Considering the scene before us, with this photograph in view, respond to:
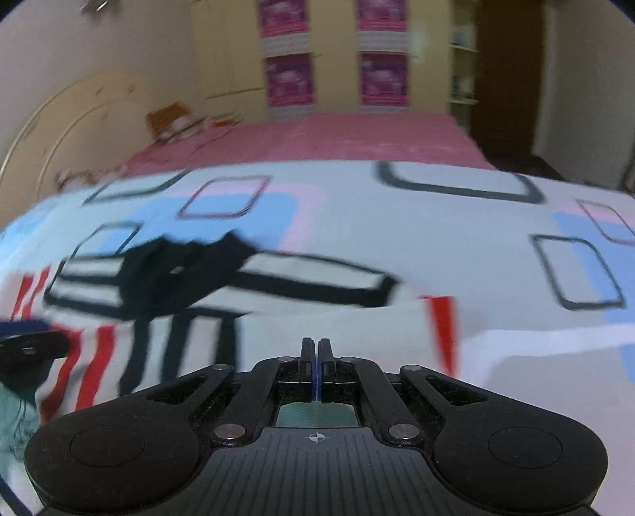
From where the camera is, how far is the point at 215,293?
0.758 feet

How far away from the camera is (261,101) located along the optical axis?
214.2 cm

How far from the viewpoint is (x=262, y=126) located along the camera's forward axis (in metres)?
1.740

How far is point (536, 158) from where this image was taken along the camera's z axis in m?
2.361

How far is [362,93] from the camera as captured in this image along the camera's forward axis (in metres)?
2.020

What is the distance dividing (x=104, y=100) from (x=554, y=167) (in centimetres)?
370.0

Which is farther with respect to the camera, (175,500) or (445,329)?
(445,329)

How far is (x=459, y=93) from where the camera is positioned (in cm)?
213.1

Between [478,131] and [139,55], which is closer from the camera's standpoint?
[139,55]

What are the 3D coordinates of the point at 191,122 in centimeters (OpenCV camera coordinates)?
(-84.2, -103.0, 167.5)

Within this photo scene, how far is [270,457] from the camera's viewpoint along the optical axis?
4.9cm

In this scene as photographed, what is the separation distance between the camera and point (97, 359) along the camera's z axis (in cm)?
17.9

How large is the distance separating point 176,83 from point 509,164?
9.599ft

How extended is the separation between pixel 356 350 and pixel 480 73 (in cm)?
302.7

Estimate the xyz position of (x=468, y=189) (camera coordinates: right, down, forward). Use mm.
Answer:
(200, -115, 345)

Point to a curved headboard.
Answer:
(59, 127)

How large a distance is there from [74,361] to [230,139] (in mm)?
1701

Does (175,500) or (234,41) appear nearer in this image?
(175,500)

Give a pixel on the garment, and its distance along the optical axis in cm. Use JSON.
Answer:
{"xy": [301, 273], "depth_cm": 23.8}
